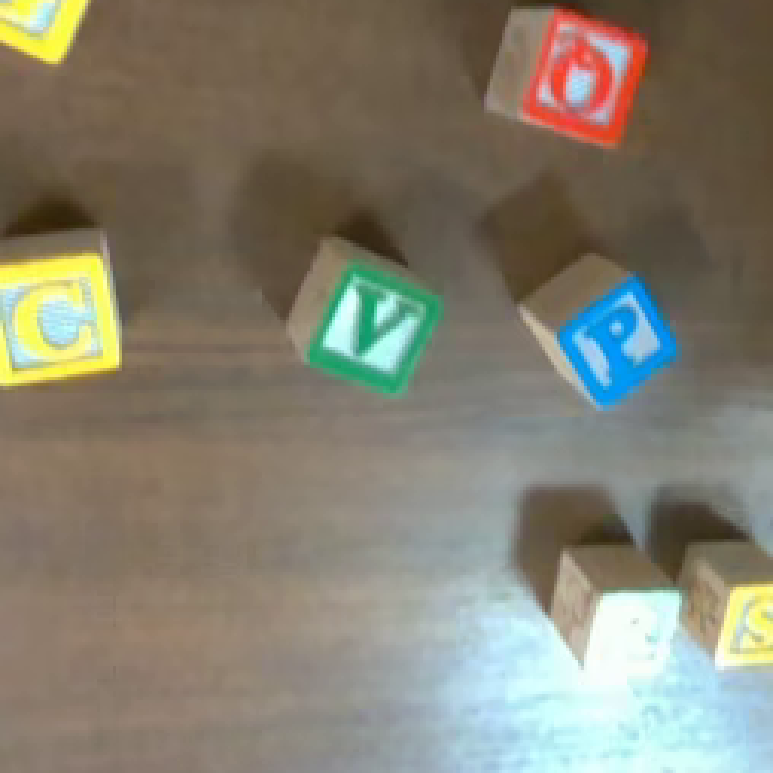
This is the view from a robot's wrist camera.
- Not the length, the width: how wide is the green-bordered cube at [366, 314], in mm? No need to be exact.
- 37 mm
